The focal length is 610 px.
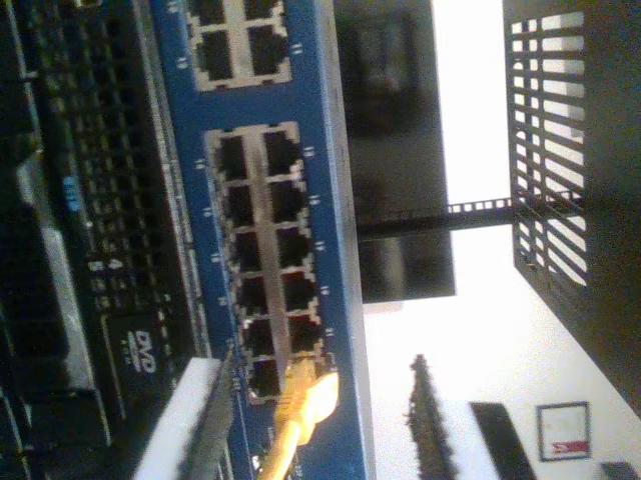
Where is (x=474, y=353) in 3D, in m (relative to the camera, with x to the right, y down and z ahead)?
(0.701, 0.555, 2.936)

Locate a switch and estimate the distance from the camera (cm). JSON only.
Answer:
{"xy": [336, 179], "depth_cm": 17.9}

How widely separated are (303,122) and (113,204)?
0.189ft

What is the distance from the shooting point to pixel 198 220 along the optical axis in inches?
7.12

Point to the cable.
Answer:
[300, 406]

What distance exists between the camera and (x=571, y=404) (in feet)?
9.540

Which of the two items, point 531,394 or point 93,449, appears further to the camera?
point 531,394

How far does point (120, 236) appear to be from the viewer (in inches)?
6.75

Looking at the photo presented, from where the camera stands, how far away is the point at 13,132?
0.165 metres

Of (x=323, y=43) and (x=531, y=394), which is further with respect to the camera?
(x=531, y=394)

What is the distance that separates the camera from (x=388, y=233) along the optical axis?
0.936 m

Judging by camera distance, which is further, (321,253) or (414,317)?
(414,317)

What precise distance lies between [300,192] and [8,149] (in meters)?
0.080

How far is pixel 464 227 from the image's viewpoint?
913mm

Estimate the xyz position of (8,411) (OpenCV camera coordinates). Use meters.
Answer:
(-0.096, 0.052, 0.185)

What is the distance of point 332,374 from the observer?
19.4 centimetres

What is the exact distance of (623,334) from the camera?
14.38 inches

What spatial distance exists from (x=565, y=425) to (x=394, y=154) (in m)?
2.132

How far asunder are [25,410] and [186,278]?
6.5 cm
